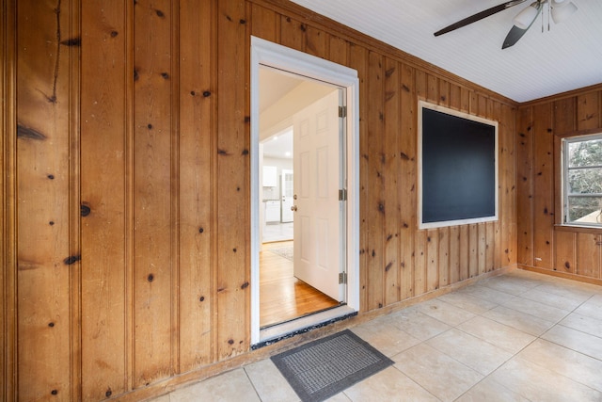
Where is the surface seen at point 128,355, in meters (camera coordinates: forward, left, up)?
(1.45, 0.99, -0.88)

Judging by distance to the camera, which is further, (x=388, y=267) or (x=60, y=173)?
(x=388, y=267)

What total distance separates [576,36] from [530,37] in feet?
1.22

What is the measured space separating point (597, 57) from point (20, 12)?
4.68 metres

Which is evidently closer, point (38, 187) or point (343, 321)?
point (38, 187)

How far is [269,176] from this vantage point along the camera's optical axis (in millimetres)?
9422

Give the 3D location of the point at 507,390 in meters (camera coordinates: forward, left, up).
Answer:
(1.52, -1.24, -1.14)

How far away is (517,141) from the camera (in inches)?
156

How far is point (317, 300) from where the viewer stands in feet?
8.61

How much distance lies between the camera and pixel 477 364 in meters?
1.75

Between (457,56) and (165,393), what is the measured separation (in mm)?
3775

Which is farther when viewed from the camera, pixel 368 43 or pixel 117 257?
pixel 368 43

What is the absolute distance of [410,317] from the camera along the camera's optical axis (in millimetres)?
2447

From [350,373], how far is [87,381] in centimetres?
152

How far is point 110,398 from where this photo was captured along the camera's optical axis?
1.41 m

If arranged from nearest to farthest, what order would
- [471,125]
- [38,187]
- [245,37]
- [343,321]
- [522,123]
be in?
[38,187]
[245,37]
[343,321]
[471,125]
[522,123]

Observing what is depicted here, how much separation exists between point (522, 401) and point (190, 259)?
82.8 inches

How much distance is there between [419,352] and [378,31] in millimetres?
2658

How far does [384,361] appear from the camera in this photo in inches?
70.6

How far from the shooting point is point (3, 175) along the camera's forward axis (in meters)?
1.19

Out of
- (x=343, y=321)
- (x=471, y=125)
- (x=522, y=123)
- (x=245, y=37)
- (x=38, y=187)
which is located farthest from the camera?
(x=522, y=123)

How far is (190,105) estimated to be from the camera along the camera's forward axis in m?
1.61

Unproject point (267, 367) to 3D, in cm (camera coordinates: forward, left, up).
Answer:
(175, 23, -115)
